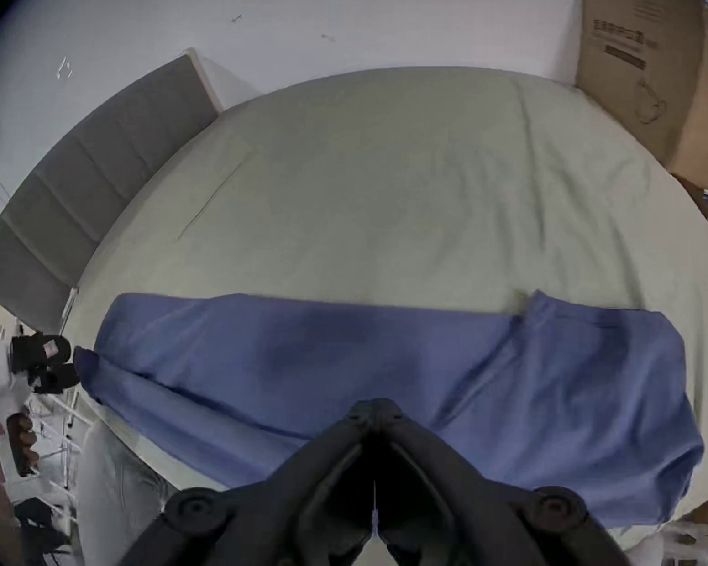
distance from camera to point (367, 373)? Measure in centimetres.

17.5 centimetres

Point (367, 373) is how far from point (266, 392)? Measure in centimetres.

8.1 centimetres

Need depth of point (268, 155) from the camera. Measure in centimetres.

43.1 centimetres

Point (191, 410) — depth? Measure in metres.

0.180 metres

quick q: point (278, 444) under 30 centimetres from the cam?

Yes

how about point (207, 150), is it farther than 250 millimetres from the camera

Yes

